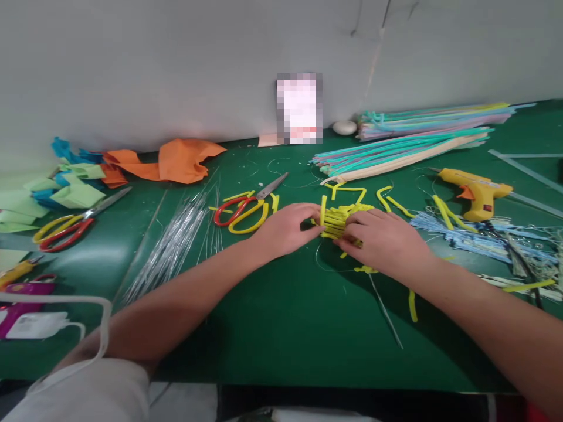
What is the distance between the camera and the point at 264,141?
0.482 m

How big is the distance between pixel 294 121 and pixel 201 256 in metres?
0.411

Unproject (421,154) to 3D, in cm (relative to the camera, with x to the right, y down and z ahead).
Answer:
(26.1, -13.9, 32.9)

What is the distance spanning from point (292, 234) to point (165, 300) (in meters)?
0.181

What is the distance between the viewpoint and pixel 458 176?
29.8cm

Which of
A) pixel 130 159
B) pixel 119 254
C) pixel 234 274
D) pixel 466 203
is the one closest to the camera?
pixel 234 274

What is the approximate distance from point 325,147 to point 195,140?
13.64 inches

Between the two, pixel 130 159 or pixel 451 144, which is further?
pixel 130 159

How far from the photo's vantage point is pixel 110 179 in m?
0.505

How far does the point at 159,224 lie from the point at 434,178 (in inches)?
21.82

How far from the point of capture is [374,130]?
0.393 m

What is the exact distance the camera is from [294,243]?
0.255m

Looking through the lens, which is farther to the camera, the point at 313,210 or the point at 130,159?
the point at 130,159

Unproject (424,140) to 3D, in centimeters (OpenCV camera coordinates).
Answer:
(26.9, -17.6, 33.4)

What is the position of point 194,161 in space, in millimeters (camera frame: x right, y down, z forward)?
(-217, -164, 478)

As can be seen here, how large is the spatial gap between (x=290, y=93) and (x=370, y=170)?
290 mm

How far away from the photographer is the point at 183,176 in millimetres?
437

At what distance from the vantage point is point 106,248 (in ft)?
1.281

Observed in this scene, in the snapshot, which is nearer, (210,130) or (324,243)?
(324,243)

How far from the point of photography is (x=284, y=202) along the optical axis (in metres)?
0.370

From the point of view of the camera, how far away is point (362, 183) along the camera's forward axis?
0.348 metres

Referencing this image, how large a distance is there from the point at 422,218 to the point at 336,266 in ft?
0.582

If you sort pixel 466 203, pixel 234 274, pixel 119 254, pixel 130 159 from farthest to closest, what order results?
pixel 130 159 → pixel 119 254 → pixel 466 203 → pixel 234 274
